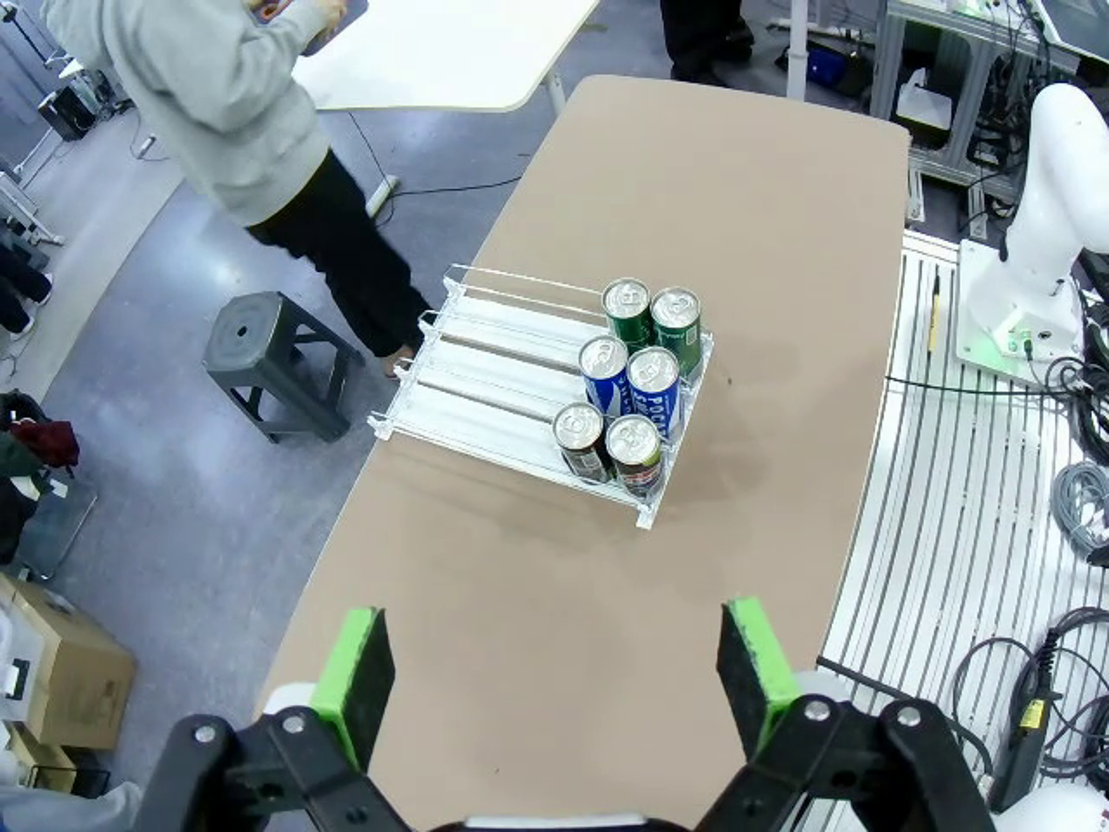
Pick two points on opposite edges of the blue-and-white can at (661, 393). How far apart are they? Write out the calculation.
Real size ≈ 4.7 cm
Edges: (633, 396), (679, 392)
Size in the image = √((679 − 633)² + (396 − 392)²) = 46 px
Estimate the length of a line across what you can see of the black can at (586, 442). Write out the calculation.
Real size ≈ 4.2 cm
Edges: (561, 447), (604, 440)
Size in the image = √((604 − 561)² + (447 − 440)²) = 44 px
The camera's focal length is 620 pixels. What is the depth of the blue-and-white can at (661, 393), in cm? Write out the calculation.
Distance from the camera = focal length × real size / size in the image = 620 × 4.7 / 46 = 63.3 cm
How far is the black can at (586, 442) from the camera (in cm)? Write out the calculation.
Distance from the camera = focal length × real size / size in the image = 620 × 4.2 / 44 = 59.2 cm
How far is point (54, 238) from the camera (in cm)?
302.4
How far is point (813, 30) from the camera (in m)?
2.378
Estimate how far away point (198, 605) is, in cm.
174.0
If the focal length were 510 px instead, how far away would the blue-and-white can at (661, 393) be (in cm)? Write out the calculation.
Distance from the camera = focal length × real size / size in the image = 510 × 4.7 / 46 = 52.1 cm
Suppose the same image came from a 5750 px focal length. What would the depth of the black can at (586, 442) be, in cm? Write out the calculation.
Distance from the camera = focal length × real size / size in the image = 5750 × 4.2 / 44 = 548.9 cm
